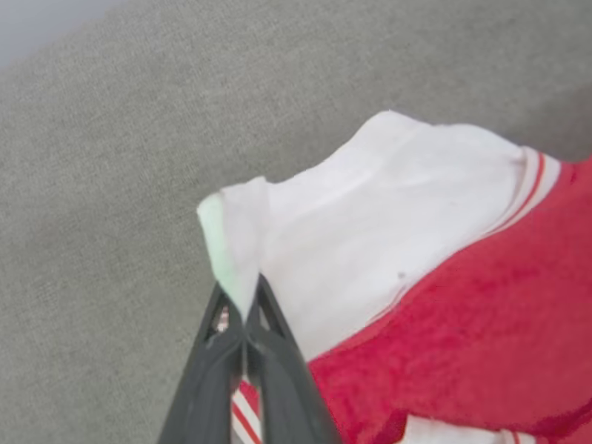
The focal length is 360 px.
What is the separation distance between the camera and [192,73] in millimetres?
248

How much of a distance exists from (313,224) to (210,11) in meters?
0.186

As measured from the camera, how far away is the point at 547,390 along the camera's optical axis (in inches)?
8.33

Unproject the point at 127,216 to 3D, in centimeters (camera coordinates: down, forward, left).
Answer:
(-0.4, 22.7, 11.1)

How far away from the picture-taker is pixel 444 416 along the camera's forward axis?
0.206 m

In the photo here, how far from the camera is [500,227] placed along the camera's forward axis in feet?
0.687

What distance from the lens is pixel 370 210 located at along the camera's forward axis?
194 mm

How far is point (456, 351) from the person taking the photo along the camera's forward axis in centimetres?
21.0

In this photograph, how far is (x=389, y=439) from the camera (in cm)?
20.2

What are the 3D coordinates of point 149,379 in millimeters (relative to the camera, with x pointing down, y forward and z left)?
(96, 211, 89)

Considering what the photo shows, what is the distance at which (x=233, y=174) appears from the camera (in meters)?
0.233

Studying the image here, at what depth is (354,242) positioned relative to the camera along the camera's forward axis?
18.8cm

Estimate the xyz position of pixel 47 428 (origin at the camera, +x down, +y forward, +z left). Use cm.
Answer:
(13.0, 20.5, 15.5)

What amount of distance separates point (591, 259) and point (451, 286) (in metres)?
0.080

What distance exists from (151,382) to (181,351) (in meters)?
0.026

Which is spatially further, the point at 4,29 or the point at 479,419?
the point at 4,29

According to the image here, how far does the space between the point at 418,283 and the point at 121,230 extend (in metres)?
0.181

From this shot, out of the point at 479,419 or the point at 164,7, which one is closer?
the point at 479,419

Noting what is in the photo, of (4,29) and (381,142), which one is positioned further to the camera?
(4,29)

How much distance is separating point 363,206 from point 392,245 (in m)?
0.025

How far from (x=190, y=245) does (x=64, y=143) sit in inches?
4.74
